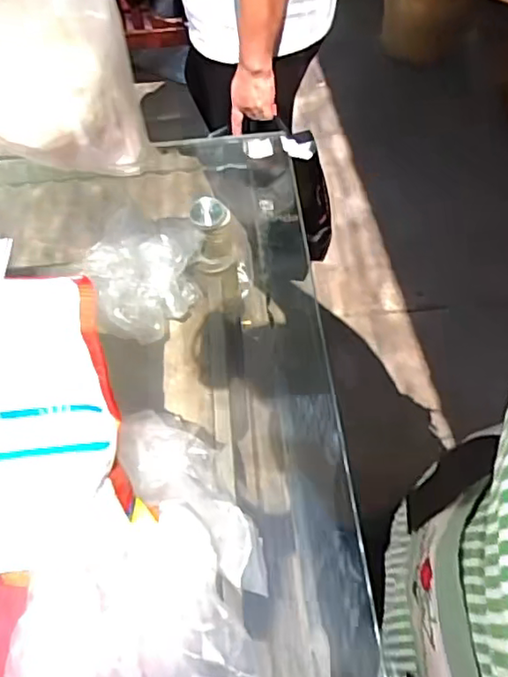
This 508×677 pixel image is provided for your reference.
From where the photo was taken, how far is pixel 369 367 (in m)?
1.524

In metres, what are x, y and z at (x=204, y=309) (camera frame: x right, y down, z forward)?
(-0.073, -0.045, 0.886)

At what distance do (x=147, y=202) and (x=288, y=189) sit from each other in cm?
82.4

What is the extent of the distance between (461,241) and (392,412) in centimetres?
55.1

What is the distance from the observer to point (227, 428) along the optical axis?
76.5 centimetres

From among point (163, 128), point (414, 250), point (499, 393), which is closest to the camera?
point (499, 393)

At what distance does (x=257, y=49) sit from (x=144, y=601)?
31.49 inches

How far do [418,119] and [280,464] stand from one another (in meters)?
1.195

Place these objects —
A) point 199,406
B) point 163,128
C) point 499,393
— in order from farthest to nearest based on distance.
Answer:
point 163,128, point 499,393, point 199,406

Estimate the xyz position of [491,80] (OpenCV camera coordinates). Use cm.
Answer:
(72.5, -78.7, 178.9)

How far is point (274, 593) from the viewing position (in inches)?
52.21

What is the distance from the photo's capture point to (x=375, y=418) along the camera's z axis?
1.463 m

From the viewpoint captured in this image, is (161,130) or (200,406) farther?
(161,130)

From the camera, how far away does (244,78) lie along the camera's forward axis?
3.278 feet

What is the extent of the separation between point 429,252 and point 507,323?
0.930ft

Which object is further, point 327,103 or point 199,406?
point 327,103

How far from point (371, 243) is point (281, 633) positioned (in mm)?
954

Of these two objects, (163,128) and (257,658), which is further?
(163,128)

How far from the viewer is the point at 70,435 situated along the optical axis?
0.473 m

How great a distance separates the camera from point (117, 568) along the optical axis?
61.7 centimetres

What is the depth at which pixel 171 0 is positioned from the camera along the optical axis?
3.675 ft

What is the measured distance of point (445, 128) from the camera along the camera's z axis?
6.241 feet

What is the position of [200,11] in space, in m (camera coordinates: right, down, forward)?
(-0.094, -0.590, 1.010)
